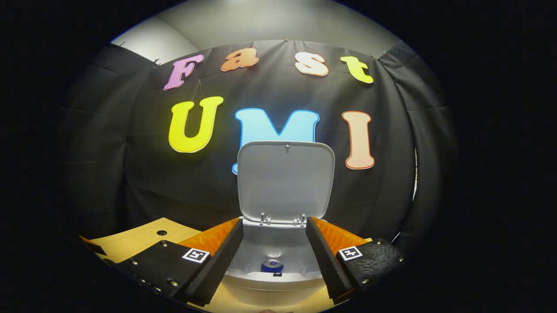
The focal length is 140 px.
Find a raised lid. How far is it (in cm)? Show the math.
Location: (286, 180)
Edge pixels: (237, 181), (332, 185)
Size in the image = sqrt((332 - 237)**2 + (185 - 181)**2) = 95 px
Actual size ~ 19.7 cm
Depth = focal length * actual size / size in the image = 140 * 19.7 / 95 = 29.0 cm
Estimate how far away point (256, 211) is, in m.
0.28
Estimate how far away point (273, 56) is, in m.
0.55
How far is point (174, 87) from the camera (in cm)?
49.8
